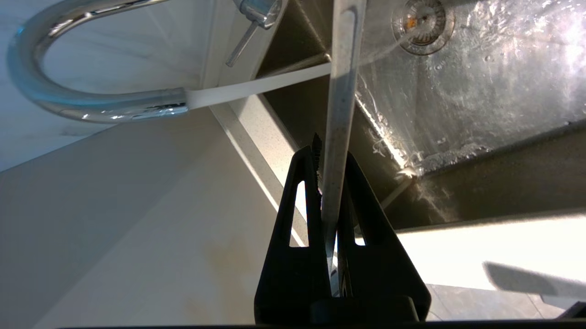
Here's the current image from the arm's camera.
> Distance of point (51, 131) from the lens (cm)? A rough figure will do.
53 centimetres.
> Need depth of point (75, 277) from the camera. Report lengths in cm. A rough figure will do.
59 centimetres.
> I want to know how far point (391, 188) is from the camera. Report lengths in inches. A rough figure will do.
27 inches.
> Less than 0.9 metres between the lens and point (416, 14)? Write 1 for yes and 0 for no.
1
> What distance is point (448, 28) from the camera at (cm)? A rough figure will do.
47 centimetres.
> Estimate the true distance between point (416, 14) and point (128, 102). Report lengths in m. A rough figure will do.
0.47 metres.
